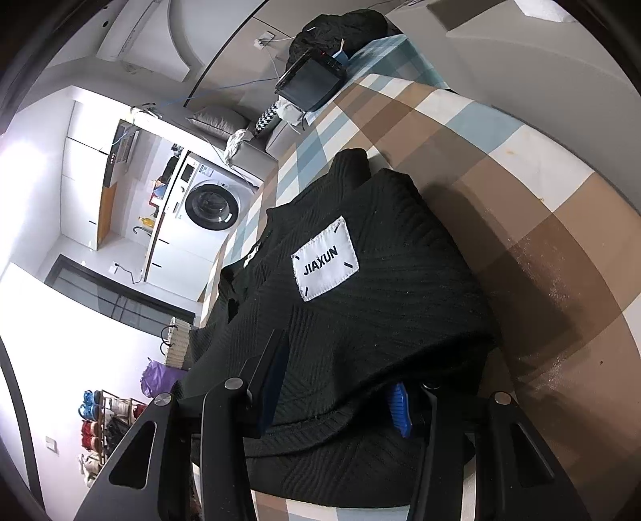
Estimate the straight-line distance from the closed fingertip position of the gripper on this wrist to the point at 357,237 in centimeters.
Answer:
6.3

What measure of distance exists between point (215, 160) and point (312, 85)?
1295mm

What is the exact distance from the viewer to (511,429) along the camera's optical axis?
0.159ft

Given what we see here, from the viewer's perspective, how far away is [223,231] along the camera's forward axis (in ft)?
7.62

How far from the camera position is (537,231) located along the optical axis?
0.09 m

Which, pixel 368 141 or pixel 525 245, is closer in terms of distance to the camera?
pixel 525 245

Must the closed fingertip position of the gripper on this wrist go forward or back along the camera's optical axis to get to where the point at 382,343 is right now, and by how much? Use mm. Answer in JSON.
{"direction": "back", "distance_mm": 29}

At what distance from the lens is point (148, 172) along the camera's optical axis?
203.9 cm

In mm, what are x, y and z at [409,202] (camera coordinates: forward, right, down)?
(128, 45, -41)

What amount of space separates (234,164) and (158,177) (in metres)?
1.37

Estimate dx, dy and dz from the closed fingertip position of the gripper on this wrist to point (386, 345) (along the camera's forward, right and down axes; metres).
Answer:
(-0.031, 0.023, -0.008)

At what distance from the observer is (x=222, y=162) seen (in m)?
1.80

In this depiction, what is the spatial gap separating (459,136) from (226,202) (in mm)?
2224

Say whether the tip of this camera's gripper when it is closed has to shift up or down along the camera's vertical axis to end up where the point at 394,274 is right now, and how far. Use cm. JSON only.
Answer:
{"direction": "up", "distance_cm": 3.7}

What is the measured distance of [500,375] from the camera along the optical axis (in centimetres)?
8.6

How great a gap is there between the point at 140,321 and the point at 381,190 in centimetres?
330.9

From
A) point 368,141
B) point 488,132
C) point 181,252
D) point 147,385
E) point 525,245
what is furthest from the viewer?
point 181,252

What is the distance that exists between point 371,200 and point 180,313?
343.0cm

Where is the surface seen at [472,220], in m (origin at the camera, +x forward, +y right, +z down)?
(0.126, 0.086, -0.034)

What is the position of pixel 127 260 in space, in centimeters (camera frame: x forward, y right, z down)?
(245.6, -272.2, -21.7)

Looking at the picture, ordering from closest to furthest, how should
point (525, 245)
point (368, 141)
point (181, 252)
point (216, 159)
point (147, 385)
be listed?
1. point (525, 245)
2. point (368, 141)
3. point (147, 385)
4. point (216, 159)
5. point (181, 252)

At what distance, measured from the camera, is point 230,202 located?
6.564ft

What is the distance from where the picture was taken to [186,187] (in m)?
1.83

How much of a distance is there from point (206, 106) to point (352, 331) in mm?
2725

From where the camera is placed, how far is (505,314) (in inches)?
3.73

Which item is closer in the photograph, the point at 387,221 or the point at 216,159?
the point at 387,221

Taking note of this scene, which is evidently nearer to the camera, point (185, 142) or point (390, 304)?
point (390, 304)
